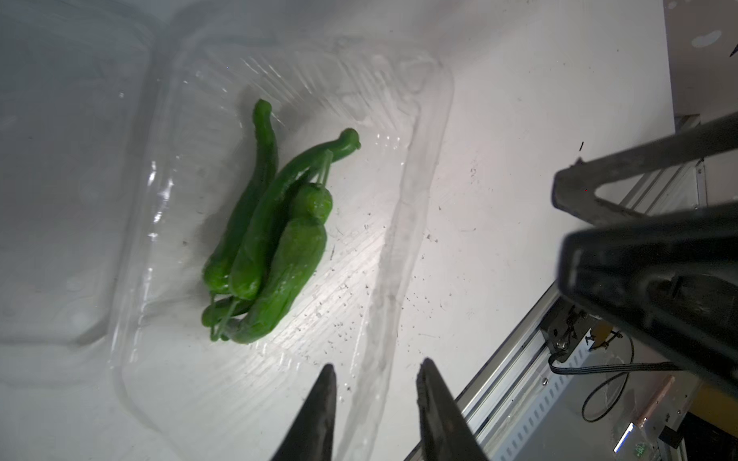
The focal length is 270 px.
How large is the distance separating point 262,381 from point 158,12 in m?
0.22

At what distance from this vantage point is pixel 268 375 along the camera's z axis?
7.70 inches

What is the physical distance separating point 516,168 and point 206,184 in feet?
0.87

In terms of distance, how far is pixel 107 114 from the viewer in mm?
137

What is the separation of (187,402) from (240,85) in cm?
18.7

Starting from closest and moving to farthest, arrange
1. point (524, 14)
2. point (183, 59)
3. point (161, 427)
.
point (183, 59)
point (161, 427)
point (524, 14)

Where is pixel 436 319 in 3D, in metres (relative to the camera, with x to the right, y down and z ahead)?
(0.063, 0.077, 0.252)

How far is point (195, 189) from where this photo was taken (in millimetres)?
158

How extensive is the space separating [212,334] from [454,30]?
0.26 metres

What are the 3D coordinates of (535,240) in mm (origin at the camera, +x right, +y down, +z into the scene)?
(184, 10, 293)

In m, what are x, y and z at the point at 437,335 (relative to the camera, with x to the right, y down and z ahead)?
(0.065, 0.093, 0.256)

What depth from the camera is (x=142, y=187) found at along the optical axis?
0.485ft

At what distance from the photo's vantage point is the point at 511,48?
0.23 m

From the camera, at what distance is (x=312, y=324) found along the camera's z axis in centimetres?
20.2

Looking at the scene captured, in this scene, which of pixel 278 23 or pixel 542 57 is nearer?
pixel 278 23

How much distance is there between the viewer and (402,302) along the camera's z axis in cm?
23.3

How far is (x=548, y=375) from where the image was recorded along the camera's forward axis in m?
0.34

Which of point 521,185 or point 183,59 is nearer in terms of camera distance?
point 183,59

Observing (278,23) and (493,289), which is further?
(493,289)

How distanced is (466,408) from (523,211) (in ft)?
0.67

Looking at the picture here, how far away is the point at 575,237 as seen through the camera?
6.3 centimetres

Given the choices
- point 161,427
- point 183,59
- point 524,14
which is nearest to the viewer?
point 183,59

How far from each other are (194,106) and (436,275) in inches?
8.30
